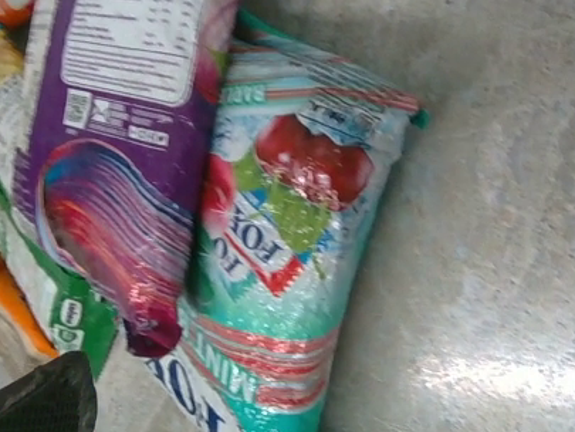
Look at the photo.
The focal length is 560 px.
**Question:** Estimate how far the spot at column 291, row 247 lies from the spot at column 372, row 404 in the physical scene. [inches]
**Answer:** 2.7 in

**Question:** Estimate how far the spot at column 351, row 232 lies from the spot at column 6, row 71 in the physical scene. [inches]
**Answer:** 8.9 in

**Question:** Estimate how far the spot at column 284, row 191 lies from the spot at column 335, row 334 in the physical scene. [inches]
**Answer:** 1.8 in

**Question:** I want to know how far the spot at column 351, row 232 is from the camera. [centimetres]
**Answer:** 14.7 cm

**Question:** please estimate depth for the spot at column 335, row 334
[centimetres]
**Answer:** 16.4 cm

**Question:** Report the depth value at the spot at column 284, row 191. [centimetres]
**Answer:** 14.9 cm

